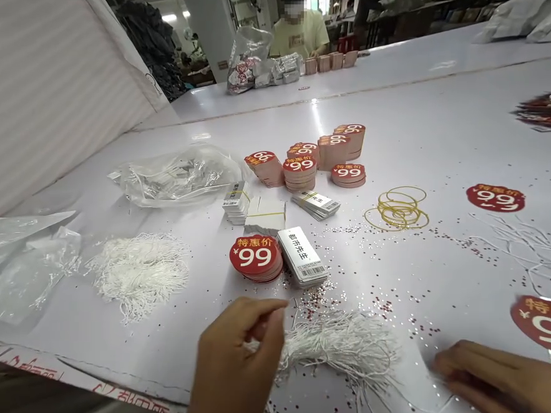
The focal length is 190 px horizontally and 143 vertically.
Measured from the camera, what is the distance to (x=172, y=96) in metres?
2.169

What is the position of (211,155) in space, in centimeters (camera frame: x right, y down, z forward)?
(-15.3, -16.0, 44.7)

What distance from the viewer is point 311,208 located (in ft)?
1.290

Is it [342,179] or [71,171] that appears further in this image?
[71,171]

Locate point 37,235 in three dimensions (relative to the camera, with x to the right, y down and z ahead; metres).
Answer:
(-0.682, 0.110, 0.474)

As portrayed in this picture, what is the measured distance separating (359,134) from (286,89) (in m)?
1.072

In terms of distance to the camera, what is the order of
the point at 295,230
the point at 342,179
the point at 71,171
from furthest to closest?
1. the point at 71,171
2. the point at 342,179
3. the point at 295,230

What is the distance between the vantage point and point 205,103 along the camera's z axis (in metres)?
2.550

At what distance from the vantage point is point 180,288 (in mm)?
312

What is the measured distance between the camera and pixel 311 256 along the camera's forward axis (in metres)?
0.263

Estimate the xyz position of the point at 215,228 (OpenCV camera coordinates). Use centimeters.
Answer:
(-12.9, 6.3, 40.6)

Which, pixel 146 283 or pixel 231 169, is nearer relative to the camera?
pixel 146 283

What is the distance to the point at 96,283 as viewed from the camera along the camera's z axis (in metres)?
0.307

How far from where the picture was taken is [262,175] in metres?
0.447

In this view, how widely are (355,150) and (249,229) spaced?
1.145 ft

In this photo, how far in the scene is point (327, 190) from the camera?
447 millimetres

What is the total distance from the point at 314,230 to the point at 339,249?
60mm

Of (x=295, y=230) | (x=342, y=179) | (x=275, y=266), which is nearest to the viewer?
(x=275, y=266)

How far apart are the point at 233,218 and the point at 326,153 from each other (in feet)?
0.928

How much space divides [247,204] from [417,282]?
0.301 metres

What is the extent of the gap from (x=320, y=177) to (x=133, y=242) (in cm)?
44.7

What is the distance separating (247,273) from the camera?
249 millimetres

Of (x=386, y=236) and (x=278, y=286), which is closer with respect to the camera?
(x=278, y=286)
